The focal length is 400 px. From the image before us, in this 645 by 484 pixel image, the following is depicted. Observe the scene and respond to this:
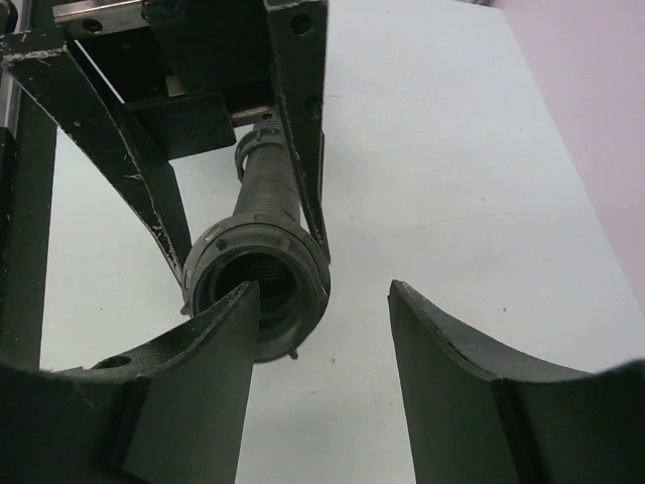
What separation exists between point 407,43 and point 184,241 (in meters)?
0.553

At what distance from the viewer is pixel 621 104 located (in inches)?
21.33

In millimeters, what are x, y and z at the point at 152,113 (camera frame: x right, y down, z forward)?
(-80, -60, 179)

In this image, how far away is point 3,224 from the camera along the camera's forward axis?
34.8cm

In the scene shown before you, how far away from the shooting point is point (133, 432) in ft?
0.188

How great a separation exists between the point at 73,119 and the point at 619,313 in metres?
0.625

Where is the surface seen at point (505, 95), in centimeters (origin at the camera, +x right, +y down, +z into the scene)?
(28.9, -24.1, 63.3)

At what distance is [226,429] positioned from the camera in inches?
4.01

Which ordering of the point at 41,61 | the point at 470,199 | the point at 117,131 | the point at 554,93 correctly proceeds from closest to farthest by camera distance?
the point at 41,61
the point at 117,131
the point at 470,199
the point at 554,93

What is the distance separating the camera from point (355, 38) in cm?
58.1

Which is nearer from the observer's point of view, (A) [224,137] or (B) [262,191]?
(A) [224,137]

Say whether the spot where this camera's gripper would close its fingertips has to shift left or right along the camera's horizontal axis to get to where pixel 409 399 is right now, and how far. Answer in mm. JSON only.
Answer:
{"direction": "right", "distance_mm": 26}

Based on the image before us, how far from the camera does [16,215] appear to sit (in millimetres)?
356

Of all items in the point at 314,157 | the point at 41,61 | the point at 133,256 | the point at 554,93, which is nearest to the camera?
the point at 41,61

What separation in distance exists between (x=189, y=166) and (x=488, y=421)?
1.360 feet

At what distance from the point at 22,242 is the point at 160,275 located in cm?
12.2

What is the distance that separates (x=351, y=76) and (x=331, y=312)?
337 mm

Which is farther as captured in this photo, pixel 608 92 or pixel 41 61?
pixel 608 92

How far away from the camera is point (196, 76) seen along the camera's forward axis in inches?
6.55

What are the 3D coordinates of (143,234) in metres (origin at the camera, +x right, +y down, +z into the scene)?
(-0.177, -0.010, 0.379)

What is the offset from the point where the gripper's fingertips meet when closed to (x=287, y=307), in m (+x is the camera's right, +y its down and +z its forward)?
(-0.017, 0.012, 0.032)

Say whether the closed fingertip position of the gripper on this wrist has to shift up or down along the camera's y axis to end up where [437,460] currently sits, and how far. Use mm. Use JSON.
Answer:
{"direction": "down", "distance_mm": 32}

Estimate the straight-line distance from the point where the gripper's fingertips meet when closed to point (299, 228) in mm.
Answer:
47

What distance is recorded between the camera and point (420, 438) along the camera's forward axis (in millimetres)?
104

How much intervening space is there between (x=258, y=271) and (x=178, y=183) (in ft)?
0.867

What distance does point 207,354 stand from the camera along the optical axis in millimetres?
87
